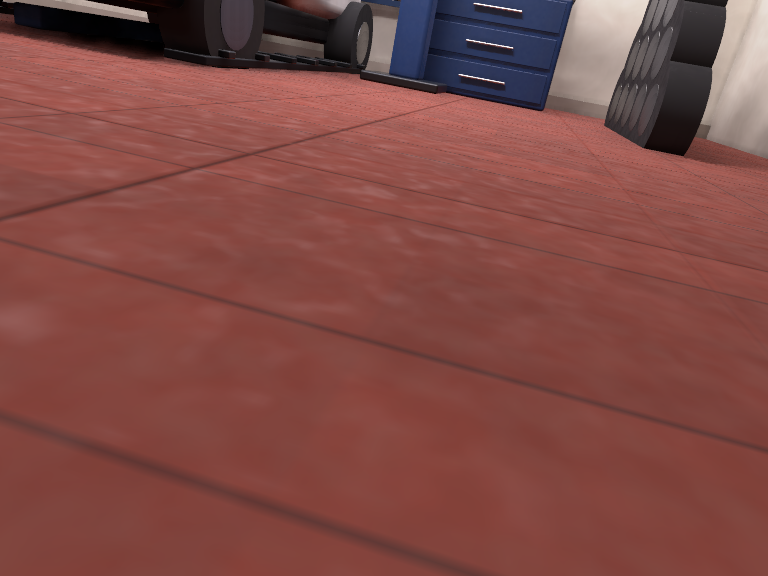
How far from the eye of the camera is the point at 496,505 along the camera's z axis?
326 mm

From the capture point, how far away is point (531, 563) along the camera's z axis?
29.1 centimetres

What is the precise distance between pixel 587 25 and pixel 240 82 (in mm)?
4773

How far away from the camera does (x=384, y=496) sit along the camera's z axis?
1.040 ft

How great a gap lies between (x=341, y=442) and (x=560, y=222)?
0.808 m

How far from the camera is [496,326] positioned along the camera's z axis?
0.559 m

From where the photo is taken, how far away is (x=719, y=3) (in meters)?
3.046

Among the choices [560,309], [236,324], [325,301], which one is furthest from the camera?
[560,309]

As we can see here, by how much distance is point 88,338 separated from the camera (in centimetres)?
41.2

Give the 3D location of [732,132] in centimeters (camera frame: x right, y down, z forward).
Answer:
(332.2, -148.2, 526.7)

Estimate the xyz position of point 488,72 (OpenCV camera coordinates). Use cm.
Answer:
(96.7, -199.3, 511.1)

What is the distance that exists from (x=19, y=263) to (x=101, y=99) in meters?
1.109

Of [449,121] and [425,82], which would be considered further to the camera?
[425,82]

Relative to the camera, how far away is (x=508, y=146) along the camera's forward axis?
205.5cm

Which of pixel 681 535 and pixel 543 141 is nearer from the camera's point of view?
pixel 681 535

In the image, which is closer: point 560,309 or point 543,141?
point 560,309

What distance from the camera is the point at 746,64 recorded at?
535.6cm

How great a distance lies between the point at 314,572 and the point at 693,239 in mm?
1094

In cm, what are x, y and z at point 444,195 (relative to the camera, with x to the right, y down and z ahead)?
(11.9, -18.1, 108.3)

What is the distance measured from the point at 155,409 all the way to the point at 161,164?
0.677m

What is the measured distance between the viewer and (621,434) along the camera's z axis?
0.418 metres

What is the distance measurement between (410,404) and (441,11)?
5332mm

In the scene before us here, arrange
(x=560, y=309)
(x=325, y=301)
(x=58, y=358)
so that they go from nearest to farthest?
(x=58, y=358) < (x=325, y=301) < (x=560, y=309)
